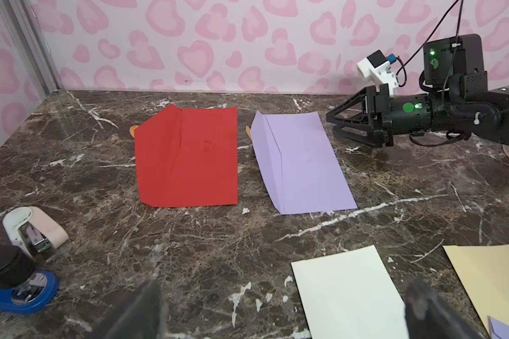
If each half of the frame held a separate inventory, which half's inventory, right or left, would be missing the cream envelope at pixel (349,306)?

left

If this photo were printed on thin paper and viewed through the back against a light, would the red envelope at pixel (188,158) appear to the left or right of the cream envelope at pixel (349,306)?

right

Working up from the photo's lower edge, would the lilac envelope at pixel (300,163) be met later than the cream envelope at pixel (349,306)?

yes

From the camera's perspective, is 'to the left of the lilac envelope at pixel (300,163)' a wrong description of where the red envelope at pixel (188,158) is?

no

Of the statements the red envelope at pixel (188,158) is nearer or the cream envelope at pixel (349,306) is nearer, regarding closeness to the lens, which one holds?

the cream envelope is nearer

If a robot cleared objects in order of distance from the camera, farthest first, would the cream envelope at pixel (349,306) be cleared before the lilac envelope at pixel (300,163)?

no

